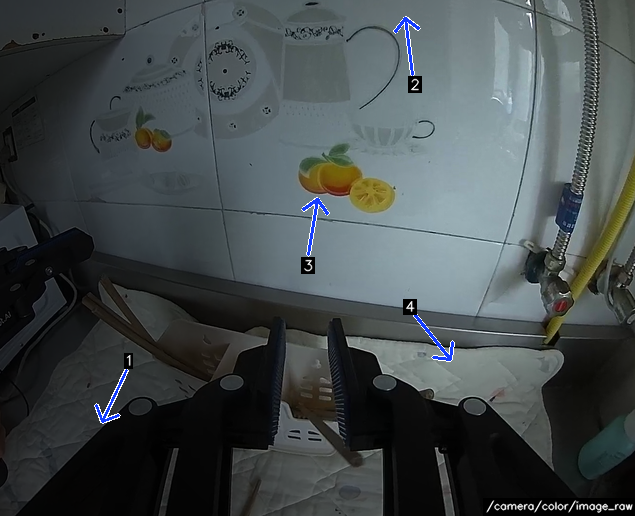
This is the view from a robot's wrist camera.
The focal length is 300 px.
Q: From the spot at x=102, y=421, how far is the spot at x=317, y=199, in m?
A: 0.426 meters
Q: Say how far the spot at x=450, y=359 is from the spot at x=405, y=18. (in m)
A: 0.377 meters
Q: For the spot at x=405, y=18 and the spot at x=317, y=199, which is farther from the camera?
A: The spot at x=317, y=199
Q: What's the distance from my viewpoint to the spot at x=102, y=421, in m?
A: 0.297 meters
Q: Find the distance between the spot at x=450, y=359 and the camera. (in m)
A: 0.337 meters
